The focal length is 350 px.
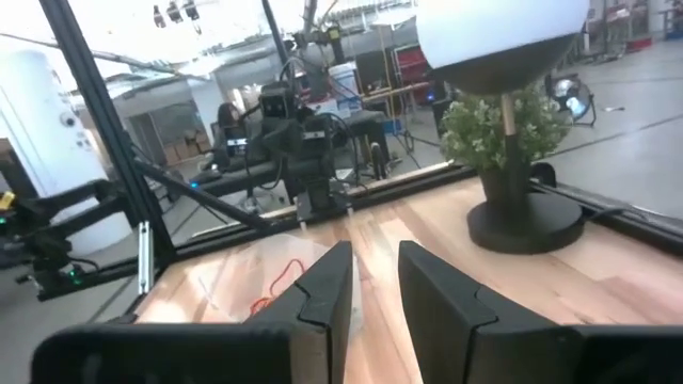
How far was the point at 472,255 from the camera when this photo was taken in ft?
1.59

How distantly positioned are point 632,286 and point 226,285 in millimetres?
554

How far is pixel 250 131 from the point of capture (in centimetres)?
57.6

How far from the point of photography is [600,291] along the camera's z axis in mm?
357

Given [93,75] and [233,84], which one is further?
[233,84]

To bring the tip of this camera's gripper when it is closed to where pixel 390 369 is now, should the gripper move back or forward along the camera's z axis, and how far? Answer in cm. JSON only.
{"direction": "forward", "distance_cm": 22.5}

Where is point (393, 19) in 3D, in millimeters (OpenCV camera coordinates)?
(652, -2268, 4457)

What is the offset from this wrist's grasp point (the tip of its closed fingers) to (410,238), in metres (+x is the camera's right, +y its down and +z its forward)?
(0.103, 0.054, 0.475)

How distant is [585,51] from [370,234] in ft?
19.06

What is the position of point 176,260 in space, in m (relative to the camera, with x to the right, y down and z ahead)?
(-0.364, 0.144, 0.757)

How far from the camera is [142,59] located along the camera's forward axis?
4.31 meters

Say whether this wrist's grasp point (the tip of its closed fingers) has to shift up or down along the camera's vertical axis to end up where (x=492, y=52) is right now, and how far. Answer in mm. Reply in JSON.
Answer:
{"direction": "up", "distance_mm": 177}

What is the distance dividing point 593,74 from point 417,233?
5.88 meters

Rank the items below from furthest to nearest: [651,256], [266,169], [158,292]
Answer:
[266,169], [158,292], [651,256]

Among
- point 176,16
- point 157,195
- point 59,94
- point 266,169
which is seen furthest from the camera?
point 176,16

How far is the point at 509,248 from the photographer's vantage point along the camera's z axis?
0.46 metres

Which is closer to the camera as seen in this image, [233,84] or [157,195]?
[157,195]

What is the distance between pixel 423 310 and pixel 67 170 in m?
4.66

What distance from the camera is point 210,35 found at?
435.9 cm

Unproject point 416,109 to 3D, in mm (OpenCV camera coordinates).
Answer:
(1042, -1211, 4886)

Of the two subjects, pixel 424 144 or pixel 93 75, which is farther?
pixel 424 144

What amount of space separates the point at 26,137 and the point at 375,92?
3.96m

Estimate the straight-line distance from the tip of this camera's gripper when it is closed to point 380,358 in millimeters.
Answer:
284

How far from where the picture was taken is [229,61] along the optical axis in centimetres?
446.4

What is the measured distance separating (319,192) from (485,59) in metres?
0.45

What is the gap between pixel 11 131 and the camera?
342.7 centimetres

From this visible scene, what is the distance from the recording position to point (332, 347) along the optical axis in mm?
62
